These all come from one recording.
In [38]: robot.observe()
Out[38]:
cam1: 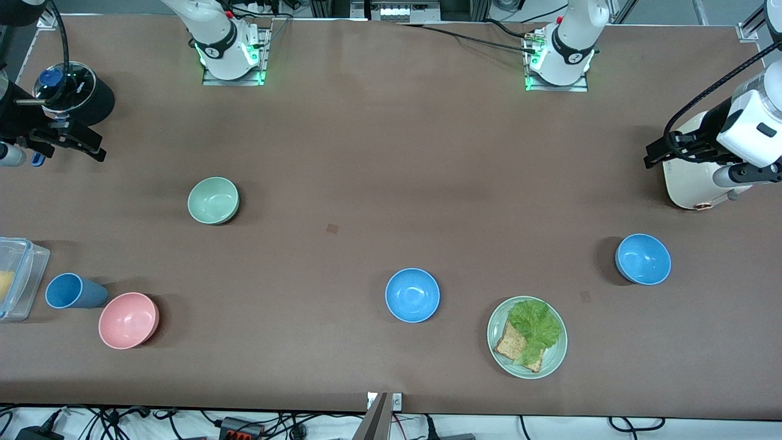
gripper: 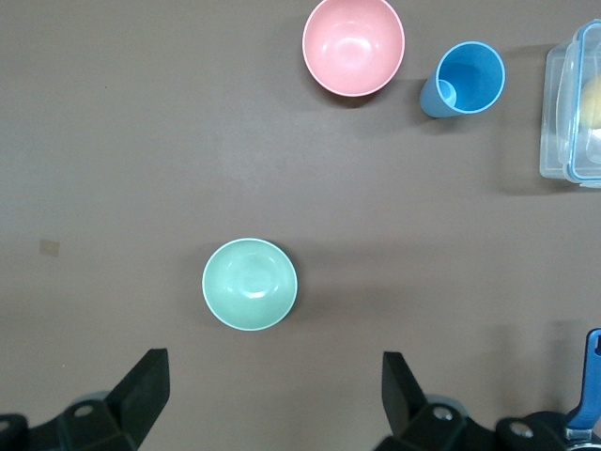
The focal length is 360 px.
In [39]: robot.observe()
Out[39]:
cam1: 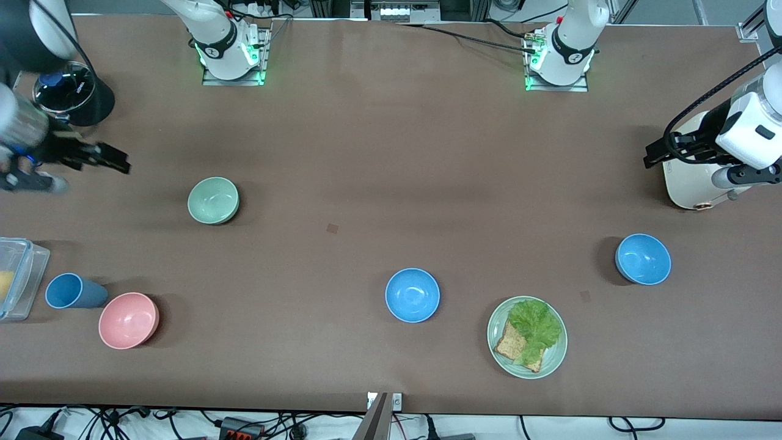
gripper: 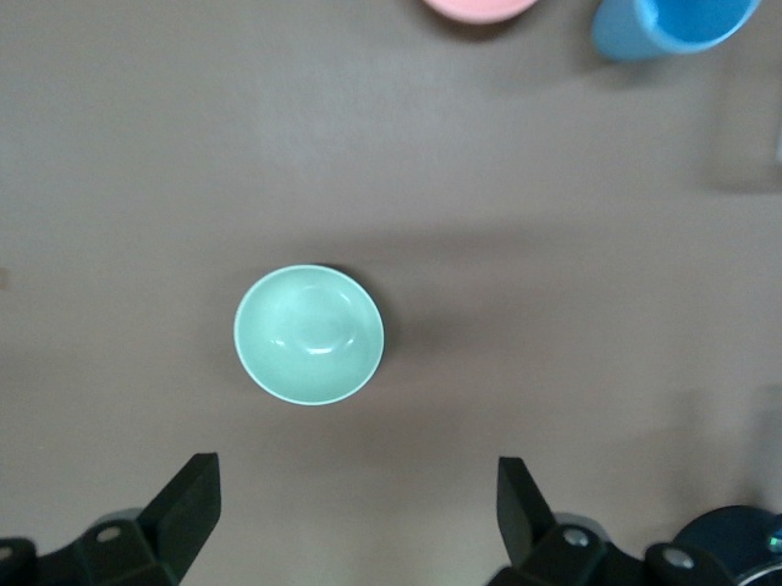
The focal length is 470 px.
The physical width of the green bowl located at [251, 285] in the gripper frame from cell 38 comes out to 13.9cm.
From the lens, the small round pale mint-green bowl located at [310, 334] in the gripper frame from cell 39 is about 47.7cm away.
